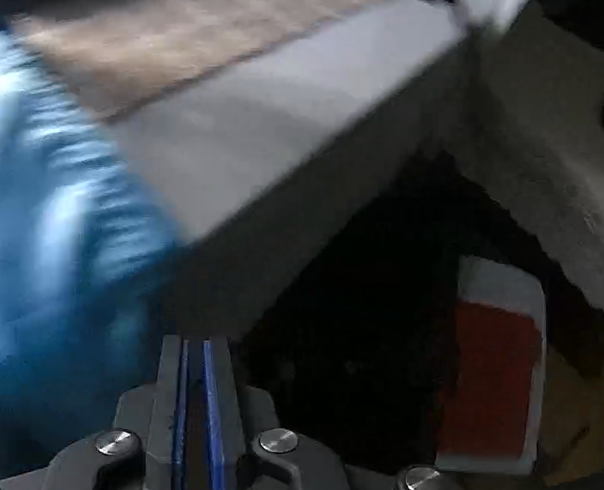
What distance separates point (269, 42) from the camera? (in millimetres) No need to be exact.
Approximately 228 millimetres.

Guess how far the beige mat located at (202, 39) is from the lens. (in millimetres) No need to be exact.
Approximately 211 millimetres.

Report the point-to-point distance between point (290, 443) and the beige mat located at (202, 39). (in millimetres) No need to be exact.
Approximately 196 millimetres.

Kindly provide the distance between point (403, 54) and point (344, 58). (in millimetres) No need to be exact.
Approximately 54 millimetres.

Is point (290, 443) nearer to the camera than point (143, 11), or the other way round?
Point (290, 443).

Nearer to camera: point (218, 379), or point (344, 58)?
Point (218, 379).

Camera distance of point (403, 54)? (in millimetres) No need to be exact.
Approximately 276 millimetres.

